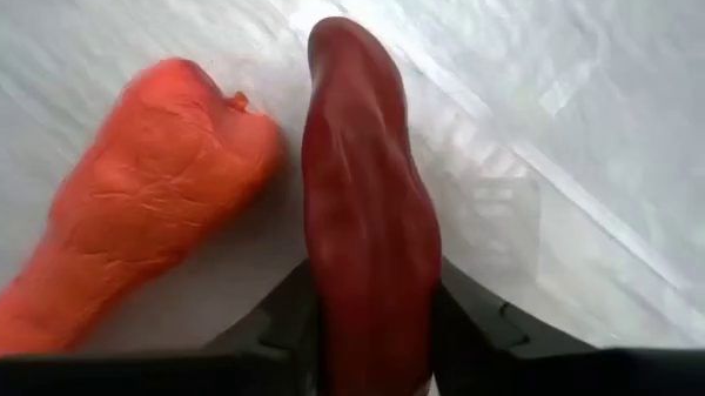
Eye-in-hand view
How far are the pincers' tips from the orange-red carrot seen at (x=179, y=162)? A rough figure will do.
58 mm
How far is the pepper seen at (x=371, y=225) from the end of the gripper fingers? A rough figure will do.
29 mm
